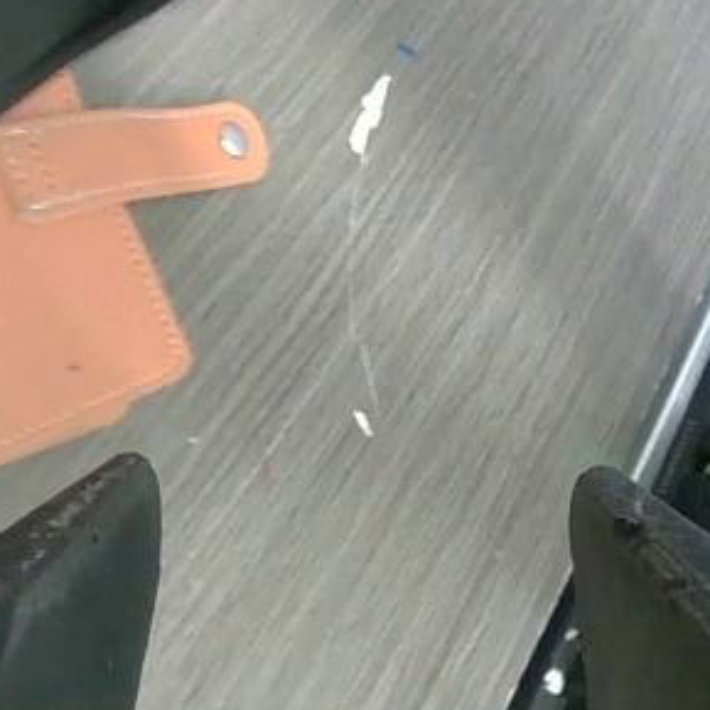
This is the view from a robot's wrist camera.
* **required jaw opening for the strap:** 20 millimetres.
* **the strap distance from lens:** 229 millimetres.
